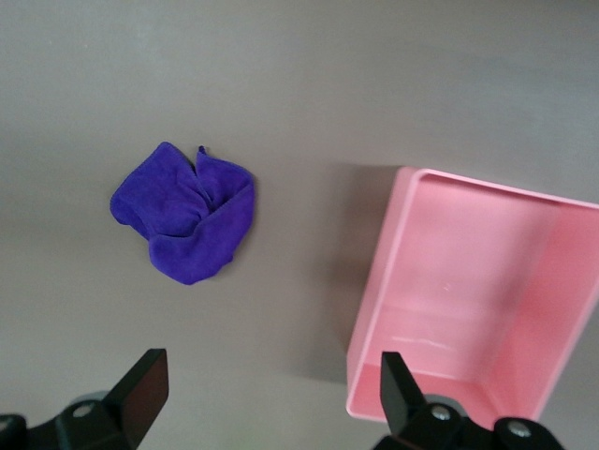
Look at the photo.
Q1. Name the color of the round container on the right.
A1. It's rectangular, and pink.

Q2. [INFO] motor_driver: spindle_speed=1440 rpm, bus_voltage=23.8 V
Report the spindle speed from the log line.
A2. The spindle speed is 1440 rpm.

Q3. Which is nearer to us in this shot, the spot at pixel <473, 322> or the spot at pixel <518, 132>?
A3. spot at pixel <518, 132>

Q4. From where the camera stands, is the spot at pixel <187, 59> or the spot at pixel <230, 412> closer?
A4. spot at pixel <187, 59>

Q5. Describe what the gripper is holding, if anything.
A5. The gripper doesn't appear to be holding anything.

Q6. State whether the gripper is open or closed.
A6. It's open.

